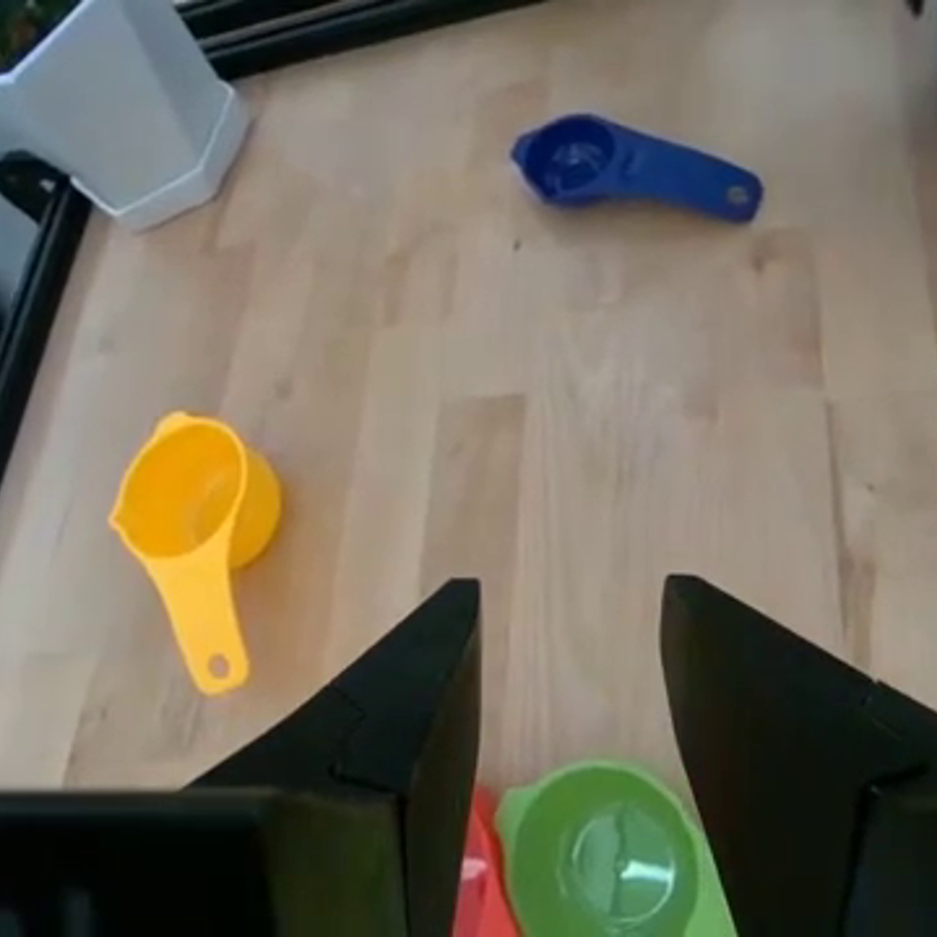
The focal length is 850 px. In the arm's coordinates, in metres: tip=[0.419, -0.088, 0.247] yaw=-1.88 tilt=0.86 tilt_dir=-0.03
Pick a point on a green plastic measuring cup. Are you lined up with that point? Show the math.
Green plastic measuring cup: at (612, 847)
Spot straight below the gripper: (727, 810)
Gap right in the image ≈ -0.042 m
Gap up in the image ≈ -0.013 m
Image right, in the arm's axes = (cos(yaw), sin(yaw)) = (cos(-1.88), sin(-1.88)) = (-0.304, -0.953)
Image up, in the arm's axes = (-sin(yaw), cos(yaw)) = (0.953, -0.304)
Move = gap right × image right + gap up × image up = -0.042 × (-0.304, -0.953) + (-0.013) × (0.953, -0.304) = (0.000, 0.044) m
Target = tip + move = (0.419, -0.088) + (0.000, 0.044) = (0.419, -0.044) m
Length of the move = √(0.000² + 0.044²) = 0.044 m
Lined up (within 0.02 m)? 0.044 ≥ 0.02, so no
